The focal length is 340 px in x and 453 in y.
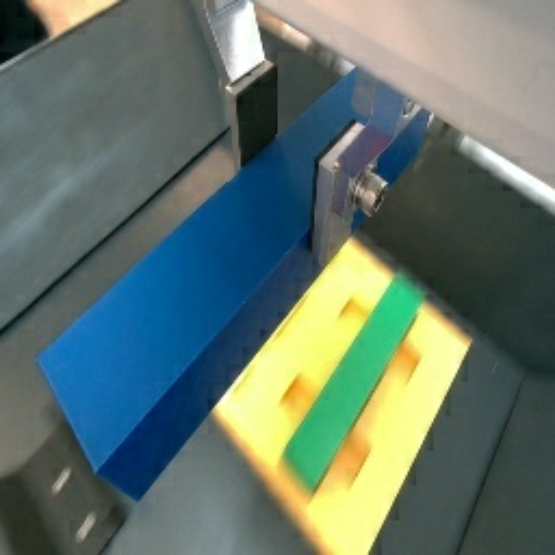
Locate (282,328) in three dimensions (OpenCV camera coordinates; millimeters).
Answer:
(14, 46, 403)

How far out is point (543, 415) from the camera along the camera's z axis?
0.386 metres

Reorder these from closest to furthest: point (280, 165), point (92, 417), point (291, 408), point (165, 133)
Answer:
point (92, 417), point (280, 165), point (291, 408), point (165, 133)

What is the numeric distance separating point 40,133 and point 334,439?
48.7 centimetres

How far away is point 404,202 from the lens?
0.432m

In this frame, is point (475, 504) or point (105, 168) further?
point (105, 168)

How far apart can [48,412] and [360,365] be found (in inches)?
14.59

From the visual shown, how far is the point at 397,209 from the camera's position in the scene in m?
0.443

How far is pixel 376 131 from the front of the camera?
0.121 metres

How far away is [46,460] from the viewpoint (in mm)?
376

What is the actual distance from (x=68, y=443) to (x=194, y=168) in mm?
359

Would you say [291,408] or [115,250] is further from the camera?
[115,250]

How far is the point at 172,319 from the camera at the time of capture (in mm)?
123

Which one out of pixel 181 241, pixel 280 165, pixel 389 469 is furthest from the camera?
pixel 389 469

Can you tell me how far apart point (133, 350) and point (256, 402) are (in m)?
0.262

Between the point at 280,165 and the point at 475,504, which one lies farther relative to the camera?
the point at 475,504

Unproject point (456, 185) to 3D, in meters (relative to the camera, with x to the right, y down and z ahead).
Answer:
(0.207, -0.077, 0.376)

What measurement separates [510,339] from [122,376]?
1.517 feet

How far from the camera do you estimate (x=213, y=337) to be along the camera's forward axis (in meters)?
0.121

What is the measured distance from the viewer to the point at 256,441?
340 millimetres

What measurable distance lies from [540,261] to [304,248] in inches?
13.58

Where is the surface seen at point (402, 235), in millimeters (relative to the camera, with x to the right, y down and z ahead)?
(178, -43, 458)

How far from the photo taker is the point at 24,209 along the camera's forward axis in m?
0.458
